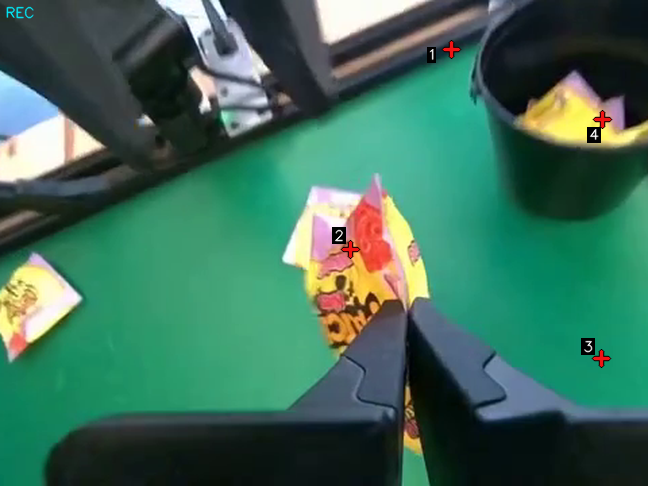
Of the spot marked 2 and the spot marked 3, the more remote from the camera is the spot marked 3.
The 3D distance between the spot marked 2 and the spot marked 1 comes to 40.6 cm.
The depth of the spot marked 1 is 44.9 cm.
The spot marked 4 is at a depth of 31.5 cm.
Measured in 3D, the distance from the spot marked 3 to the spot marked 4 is 17.9 cm.
